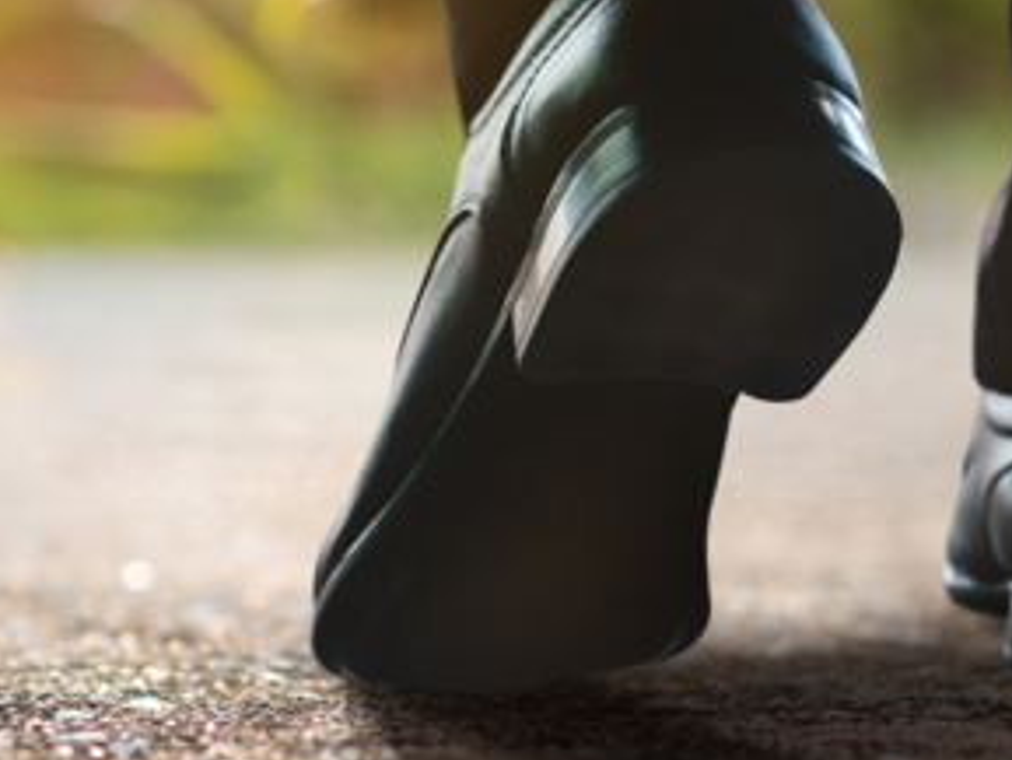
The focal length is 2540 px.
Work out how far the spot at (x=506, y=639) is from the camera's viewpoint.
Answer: 592 millimeters
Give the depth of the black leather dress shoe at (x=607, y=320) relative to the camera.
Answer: 547 millimeters
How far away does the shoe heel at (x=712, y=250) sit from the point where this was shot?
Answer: 540 millimeters
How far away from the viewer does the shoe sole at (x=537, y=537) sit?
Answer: 588 millimeters
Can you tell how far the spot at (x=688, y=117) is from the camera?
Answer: 550 millimeters
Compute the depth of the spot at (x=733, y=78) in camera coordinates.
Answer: 556 millimeters
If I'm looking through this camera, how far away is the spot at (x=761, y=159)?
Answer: 540 millimeters
